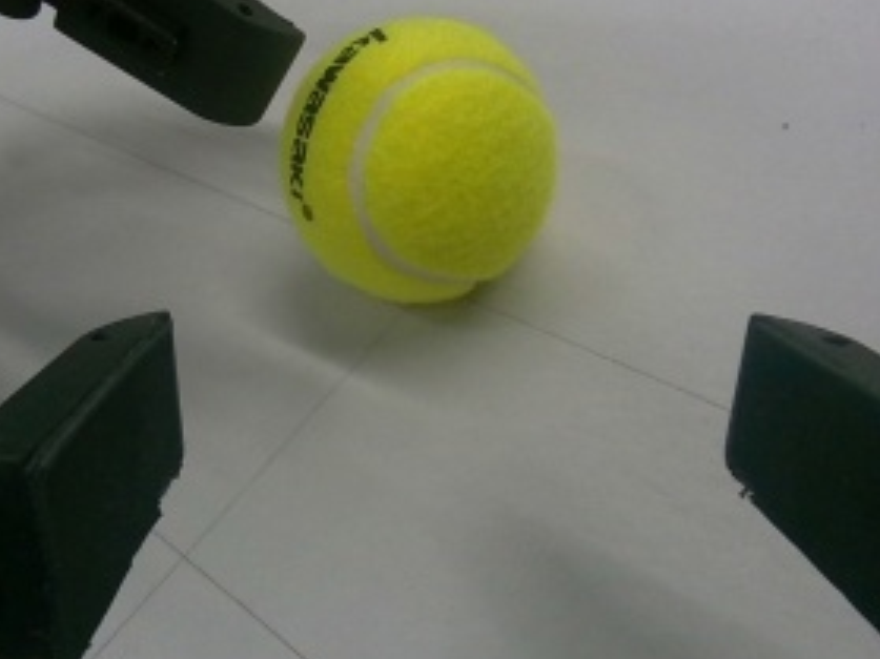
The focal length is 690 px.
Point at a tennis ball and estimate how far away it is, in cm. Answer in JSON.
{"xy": [417, 143], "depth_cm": 13.8}
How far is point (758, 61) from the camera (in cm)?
23.6
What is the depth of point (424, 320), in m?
0.18
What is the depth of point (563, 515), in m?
0.14
